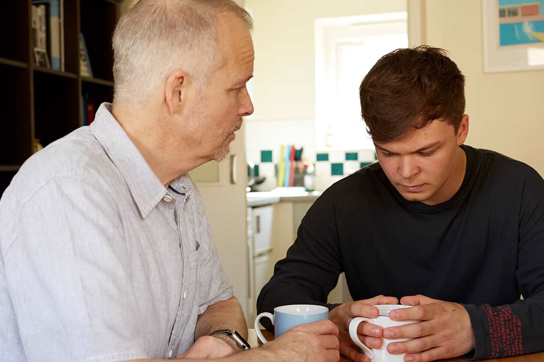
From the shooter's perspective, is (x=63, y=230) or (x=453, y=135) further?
(x=453, y=135)

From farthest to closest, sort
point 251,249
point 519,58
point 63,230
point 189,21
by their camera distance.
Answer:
point 251,249, point 519,58, point 189,21, point 63,230

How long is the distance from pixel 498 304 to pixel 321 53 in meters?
3.86

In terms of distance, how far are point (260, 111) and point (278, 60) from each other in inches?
17.4

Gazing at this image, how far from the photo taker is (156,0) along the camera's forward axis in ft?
3.54

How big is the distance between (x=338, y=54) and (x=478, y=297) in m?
3.87

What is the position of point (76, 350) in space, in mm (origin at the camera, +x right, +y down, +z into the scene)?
(-248, 216, 814)

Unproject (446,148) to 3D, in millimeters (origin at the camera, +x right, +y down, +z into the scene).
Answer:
(390, -73, 1408)

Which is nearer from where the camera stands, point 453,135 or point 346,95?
point 453,135

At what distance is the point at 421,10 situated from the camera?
120 inches

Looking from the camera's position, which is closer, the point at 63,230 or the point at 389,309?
the point at 63,230

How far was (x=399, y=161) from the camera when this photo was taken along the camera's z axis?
1.40m

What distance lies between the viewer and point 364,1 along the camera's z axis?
16.3 ft

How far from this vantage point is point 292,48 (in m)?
5.12

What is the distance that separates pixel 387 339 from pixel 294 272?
0.48 m

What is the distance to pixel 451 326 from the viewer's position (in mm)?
1083

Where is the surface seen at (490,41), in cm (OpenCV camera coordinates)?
(104, -66, 299)

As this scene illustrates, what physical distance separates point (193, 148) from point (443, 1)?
7.50 feet

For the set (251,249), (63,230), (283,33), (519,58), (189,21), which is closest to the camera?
(63,230)

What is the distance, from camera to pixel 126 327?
851mm

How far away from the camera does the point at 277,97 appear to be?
517 cm

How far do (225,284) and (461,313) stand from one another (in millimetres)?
524

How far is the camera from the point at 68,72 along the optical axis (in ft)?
9.97
